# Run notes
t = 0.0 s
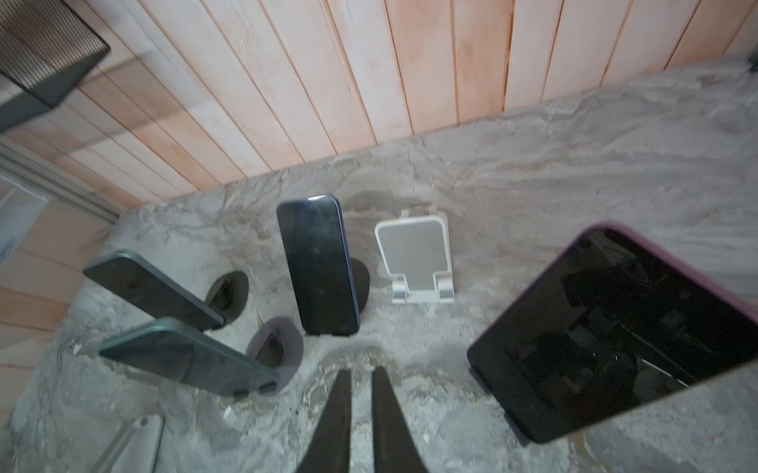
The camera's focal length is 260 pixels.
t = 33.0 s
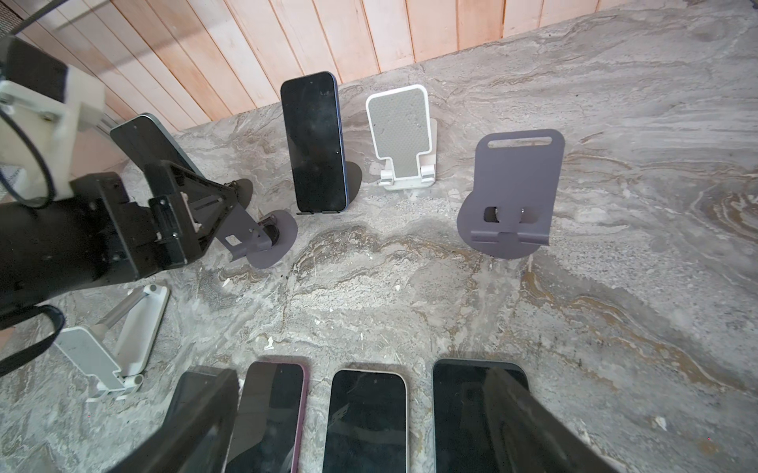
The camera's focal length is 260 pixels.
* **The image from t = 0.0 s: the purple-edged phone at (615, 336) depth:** 13.6 cm
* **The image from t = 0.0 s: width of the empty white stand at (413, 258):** 6.7 cm
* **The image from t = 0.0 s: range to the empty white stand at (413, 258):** 26.7 cm
